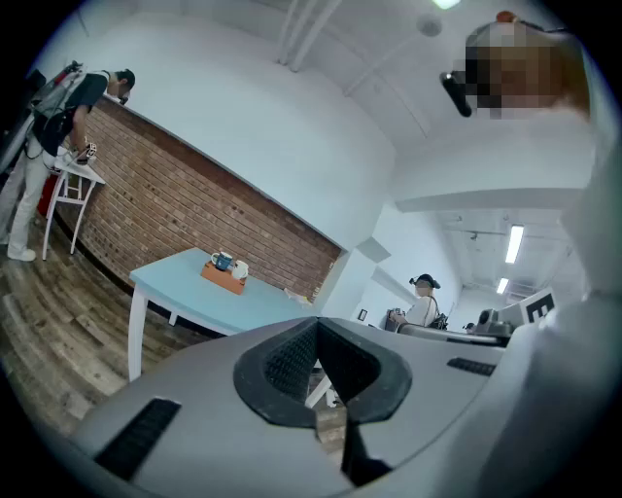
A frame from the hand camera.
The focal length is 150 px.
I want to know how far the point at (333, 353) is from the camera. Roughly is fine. 0.09 m
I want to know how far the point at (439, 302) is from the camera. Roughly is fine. 2.86 m
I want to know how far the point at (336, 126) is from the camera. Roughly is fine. 1.29 m
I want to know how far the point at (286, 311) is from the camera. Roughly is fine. 0.90 m
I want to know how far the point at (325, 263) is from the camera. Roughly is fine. 1.54 m
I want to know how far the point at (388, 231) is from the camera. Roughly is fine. 1.41 m
